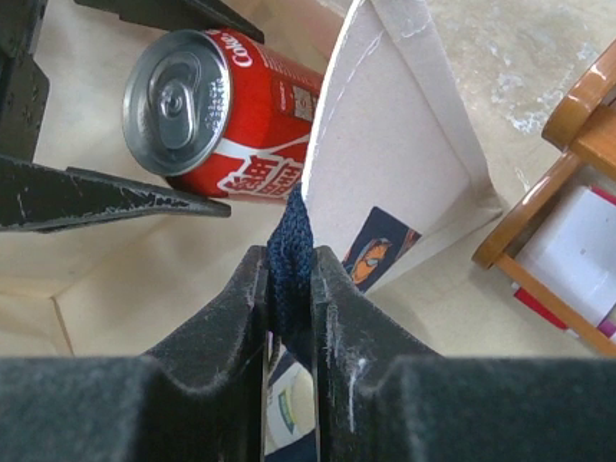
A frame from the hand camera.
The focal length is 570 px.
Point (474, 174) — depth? Depth: 29.1 cm.
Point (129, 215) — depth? Depth: 18.9 cm.
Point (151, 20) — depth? Depth: 21.6 cm.
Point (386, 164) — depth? Depth: 19.4 cm.
